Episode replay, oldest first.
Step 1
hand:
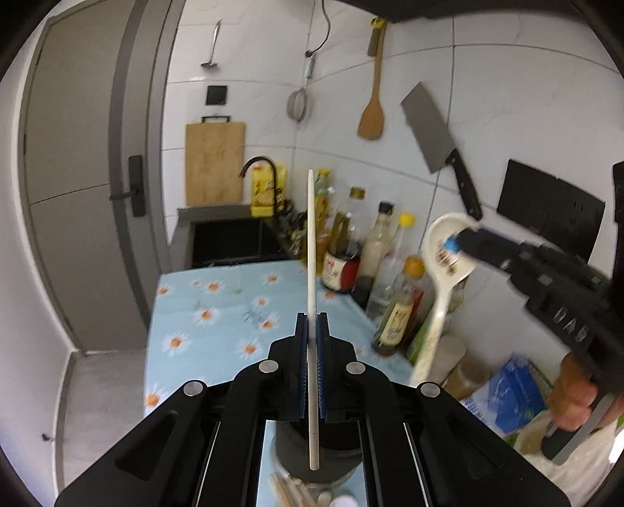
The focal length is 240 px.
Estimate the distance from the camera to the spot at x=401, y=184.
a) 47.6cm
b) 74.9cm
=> a) 47.6cm
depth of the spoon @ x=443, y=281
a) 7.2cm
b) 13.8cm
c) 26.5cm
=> b) 13.8cm
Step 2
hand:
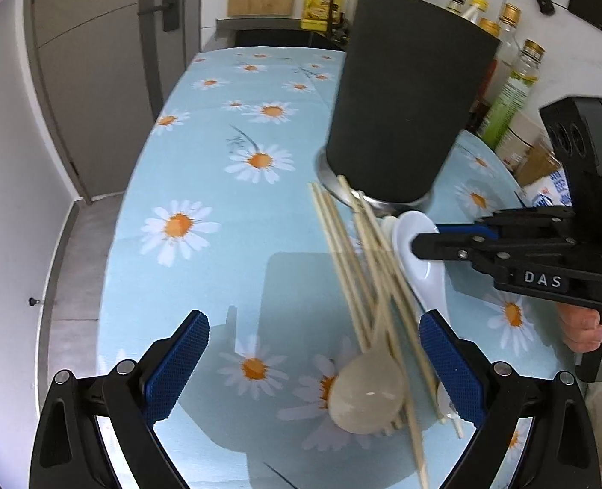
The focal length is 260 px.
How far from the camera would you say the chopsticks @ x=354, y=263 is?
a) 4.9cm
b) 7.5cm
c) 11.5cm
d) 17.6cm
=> d) 17.6cm
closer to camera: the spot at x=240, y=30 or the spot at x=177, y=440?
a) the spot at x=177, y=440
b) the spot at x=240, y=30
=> a) the spot at x=177, y=440
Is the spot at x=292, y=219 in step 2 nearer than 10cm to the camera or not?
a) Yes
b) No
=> b) No
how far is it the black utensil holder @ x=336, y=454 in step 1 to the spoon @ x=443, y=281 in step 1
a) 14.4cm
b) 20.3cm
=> a) 14.4cm
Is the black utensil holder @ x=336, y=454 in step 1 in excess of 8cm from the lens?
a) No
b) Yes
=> b) Yes
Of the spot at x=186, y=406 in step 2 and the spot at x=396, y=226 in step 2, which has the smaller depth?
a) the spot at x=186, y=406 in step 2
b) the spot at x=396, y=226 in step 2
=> a) the spot at x=186, y=406 in step 2
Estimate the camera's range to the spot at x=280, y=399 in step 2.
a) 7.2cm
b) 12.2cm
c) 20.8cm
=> b) 12.2cm
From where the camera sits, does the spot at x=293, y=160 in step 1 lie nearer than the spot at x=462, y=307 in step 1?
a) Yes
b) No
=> b) No
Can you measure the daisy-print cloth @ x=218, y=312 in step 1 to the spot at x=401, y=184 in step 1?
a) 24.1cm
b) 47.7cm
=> b) 47.7cm
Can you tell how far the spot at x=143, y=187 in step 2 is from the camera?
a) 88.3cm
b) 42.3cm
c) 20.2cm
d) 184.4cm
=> c) 20.2cm
